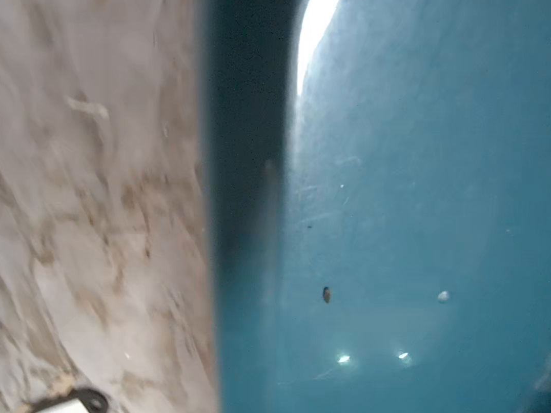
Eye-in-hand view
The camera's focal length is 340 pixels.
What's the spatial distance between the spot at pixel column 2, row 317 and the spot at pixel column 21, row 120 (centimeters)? About 9.0 centimeters
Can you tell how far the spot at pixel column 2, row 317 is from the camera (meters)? About 0.154 meters
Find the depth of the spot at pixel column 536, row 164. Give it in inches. About 5.4 inches
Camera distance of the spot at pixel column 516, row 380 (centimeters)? About 17.0 centimeters
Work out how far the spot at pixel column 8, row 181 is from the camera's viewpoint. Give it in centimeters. About 14.1 centimeters
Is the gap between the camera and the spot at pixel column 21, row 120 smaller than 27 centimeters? Yep
